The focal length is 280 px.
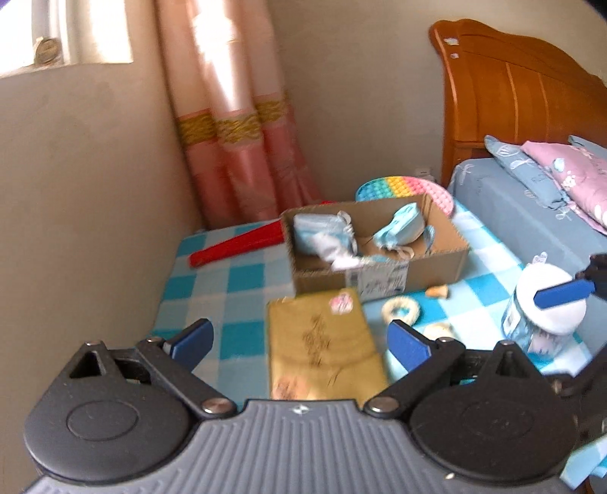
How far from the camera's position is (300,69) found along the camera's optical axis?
0.91 metres

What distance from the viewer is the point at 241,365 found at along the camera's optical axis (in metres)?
0.29

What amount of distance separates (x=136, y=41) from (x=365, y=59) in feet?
2.93

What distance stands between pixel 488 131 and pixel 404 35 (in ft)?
1.72

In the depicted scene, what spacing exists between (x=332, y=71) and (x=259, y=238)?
0.86 meters

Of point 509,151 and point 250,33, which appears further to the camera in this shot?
point 509,151

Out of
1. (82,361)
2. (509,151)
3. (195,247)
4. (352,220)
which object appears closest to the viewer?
(82,361)

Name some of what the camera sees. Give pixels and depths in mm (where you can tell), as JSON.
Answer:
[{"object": "white-lidded jar", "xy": [546, 308]}, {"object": "bed", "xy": [530, 213], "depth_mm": 640}, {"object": "gold tissue pack", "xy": [324, 342], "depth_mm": 236}, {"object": "cardboard box", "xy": [439, 262], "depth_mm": 315}, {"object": "cream rope ring", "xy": [401, 312]}]

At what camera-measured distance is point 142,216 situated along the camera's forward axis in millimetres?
377

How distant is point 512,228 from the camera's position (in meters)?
0.71

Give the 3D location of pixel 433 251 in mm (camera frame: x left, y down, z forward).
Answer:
(-202, -7, 395)

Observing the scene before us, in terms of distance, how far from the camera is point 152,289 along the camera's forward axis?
1.240 feet

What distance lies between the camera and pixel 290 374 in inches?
8.48

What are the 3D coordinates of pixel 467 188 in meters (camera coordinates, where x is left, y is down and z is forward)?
(-0.648, -0.260, 0.935)

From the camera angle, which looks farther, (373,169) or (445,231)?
(373,169)

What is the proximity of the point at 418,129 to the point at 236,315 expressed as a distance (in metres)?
1.15

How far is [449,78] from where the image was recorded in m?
0.83

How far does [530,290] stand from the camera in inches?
8.90
